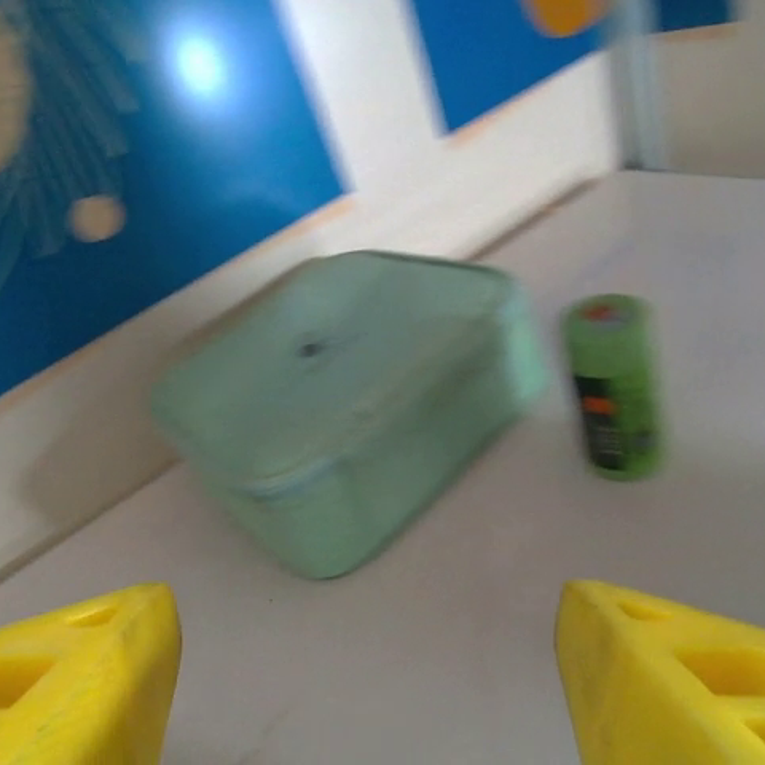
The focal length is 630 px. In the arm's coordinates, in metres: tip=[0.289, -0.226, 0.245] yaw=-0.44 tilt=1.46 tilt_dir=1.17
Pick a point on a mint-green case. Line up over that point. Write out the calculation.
Mint-green case: pixel (341, 400)
Where the gripper would land: below the image
Error right in the image ≈ -0.063 m
Error up in the image ≈ 0.277 m
Image right, in the arm's axes = (cos(yaw), sin(yaw)) = (cos(-0.44), sin(-0.44)) = (0.905, -0.426)
Image up, in the arm's axes = (-sin(yaw), cos(yaw)) = (0.426, 0.905)
Move = error right × image right + error up × image up = -0.063 × (0.905, -0.426) + 0.277 × (0.426, 0.905) = (0.061, 0.278) m
New position = tip + move = (0.289, -0.226) + (0.061, 0.278) = (0.350, 0.052) m
Length of the move = √(0.061² + 0.278²) = 0.285 m
Lined up already (within 0.02 m)? 0.285 ≥ 0.02, so no
